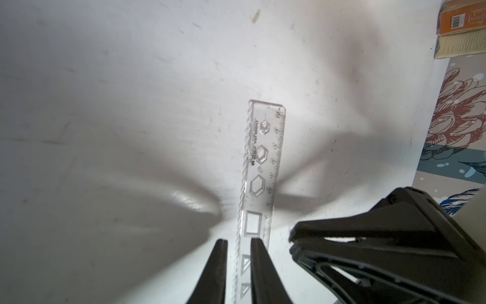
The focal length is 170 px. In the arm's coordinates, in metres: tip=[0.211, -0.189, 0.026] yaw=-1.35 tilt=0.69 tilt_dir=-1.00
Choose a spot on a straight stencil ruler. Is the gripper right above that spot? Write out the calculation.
Straight stencil ruler: pixel (267, 114)
Going straight down, the gripper lands at: (224, 228)
Offset right in the picture: about 0.031 m
Offset up in the picture: about 0.066 m
Picture right, in the arm's axes = (cos(yaw), sin(yaw)) = (cos(-1.35), sin(-1.35)) = (0.219, -0.976)
Picture up, in the arm's axes = (-sin(yaw), cos(yaw)) = (0.976, 0.219)
Move = offset right * picture right + offset up * picture up = 0.031 * (0.219, -0.976) + 0.066 * (0.976, 0.219) = (0.071, -0.016) m
New position = tip + move = (0.211, -0.189) + (0.071, -0.016) = (0.282, -0.205) m
Length of the move = sqrt(0.071^2 + (-0.016)^2) = 0.073 m
Lined up (within 0.02 m)? 0.073 >= 0.02, so no
